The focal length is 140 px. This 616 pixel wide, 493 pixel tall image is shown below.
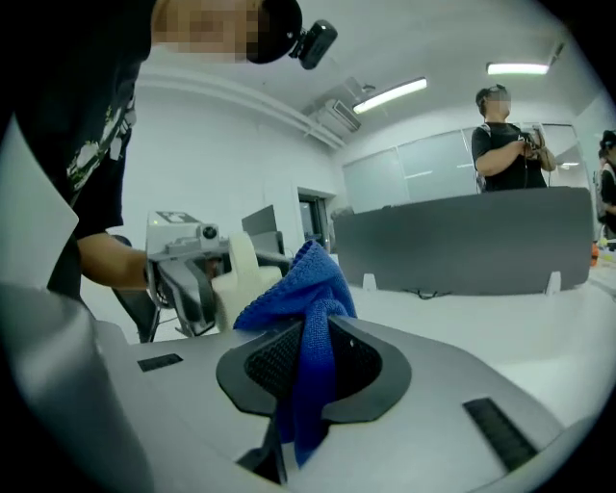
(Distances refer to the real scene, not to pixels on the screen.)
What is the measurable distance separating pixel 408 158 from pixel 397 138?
43.5cm

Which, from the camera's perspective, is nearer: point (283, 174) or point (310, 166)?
point (283, 174)

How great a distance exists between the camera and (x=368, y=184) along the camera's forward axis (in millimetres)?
2587

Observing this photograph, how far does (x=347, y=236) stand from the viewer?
0.472 metres

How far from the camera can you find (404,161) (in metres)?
2.036

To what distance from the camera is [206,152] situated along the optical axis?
125.9cm

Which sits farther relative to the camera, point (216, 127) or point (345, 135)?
point (345, 135)

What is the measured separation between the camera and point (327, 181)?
9.310ft

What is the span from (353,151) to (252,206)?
91.66 inches

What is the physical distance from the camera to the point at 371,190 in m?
2.580

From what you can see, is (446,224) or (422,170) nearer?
(446,224)

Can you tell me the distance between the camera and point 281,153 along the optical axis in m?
2.027

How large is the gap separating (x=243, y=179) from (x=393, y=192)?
2384mm

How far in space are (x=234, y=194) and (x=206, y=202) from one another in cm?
33.8

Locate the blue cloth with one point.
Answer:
(303, 290)

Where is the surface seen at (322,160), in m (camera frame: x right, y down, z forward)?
(0.178, -1.804, 2.771)

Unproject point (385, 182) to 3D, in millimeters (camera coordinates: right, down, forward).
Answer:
(1291, -1165, 2361)

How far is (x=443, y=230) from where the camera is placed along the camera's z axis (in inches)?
11.21
